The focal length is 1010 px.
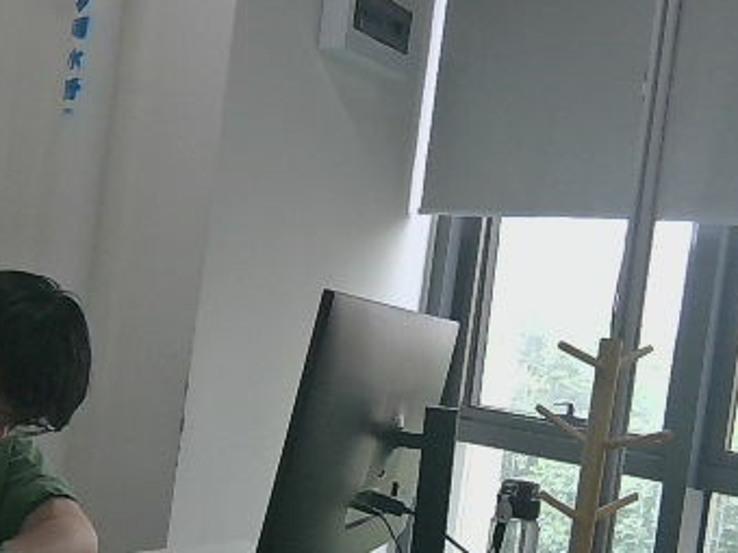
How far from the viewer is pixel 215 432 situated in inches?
101.07

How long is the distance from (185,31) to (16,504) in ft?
4.87

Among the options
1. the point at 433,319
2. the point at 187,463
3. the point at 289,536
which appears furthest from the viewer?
the point at 187,463

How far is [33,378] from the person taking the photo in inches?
54.72

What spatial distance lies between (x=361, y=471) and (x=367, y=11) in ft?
6.44

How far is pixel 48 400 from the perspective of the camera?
4.613 ft

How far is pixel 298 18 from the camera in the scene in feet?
9.00

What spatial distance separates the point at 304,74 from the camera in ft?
9.08

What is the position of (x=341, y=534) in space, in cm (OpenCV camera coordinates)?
(-3.2, 30.4, 116.8)

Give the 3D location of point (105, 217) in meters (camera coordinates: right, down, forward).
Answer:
(-0.702, -0.154, 2.729)

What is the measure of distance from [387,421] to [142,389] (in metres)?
1.47

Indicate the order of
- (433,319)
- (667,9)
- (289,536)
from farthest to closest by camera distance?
(667,9) > (433,319) > (289,536)

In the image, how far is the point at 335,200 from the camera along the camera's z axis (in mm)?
2904

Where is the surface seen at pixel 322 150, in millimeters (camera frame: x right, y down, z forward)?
(-129, -346, 2840)

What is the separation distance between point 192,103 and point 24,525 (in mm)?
1365

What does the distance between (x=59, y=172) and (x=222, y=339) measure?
0.63 meters

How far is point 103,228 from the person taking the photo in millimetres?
2730

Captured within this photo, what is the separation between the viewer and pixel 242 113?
8.490ft

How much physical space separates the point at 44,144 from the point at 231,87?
0.62 metres

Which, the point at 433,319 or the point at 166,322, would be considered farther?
the point at 166,322

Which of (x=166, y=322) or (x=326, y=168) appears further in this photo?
(x=326, y=168)

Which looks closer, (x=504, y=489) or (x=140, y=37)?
(x=504, y=489)

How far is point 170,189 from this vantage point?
2.60m
